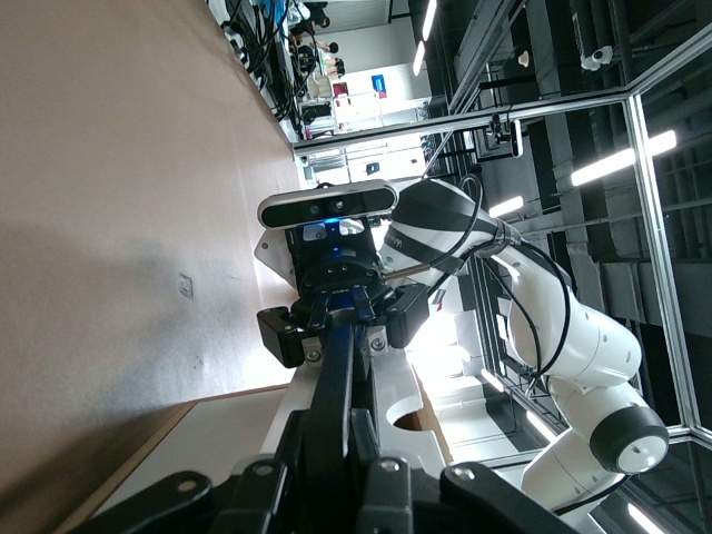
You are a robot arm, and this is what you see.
distance from point (453,204) to the bar handle located at (335,389) is roughly 36.2 centimetres
From the viewpoint of this photo, point (47,483) is 21.9 centimetres away.
As the crow flies, point (47,483) to point (530,513) is 23.9 centimetres.
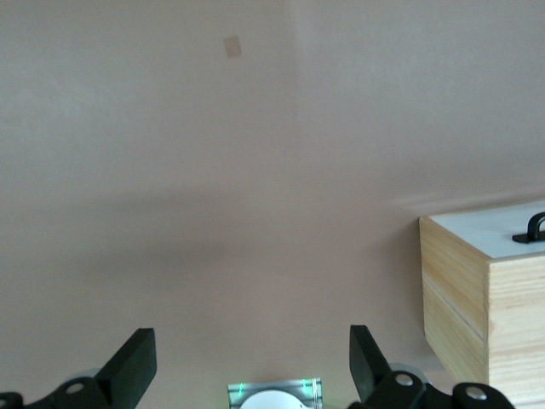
distance from the handle located at (532,228) to the cabinet located at (477,308) is roughly 12.5 centimetres
From the viewpoint of this photo, the cabinet located at (477,308) is 43.1 centimetres away.
As the crow flies, point (175,379) to point (252,234) is 35.7 centimetres.
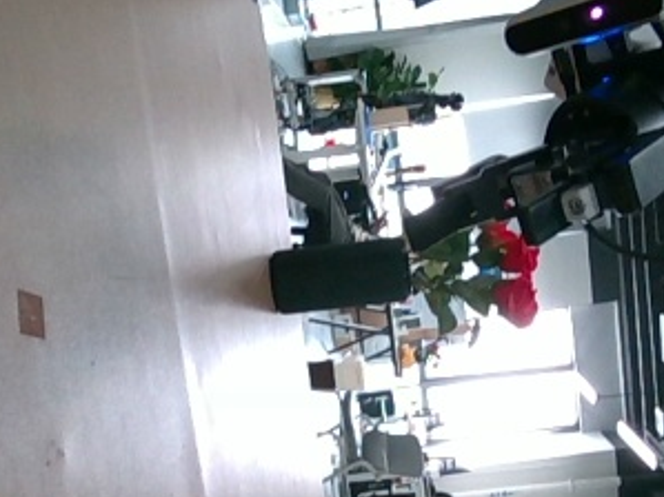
distance from point (274,440) to point (214,36) is roughly 51.9 centimetres
From the viewpoint of this photo, point (107,322) is 57.0 centimetres away.
As the crow flies, point (118,298) to point (41,207) is 12.2 centimetres.
